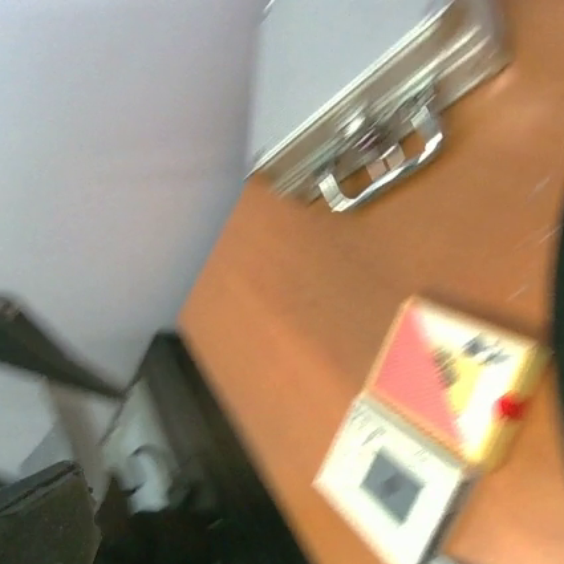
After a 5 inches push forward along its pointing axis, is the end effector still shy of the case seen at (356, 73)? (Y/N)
Y.
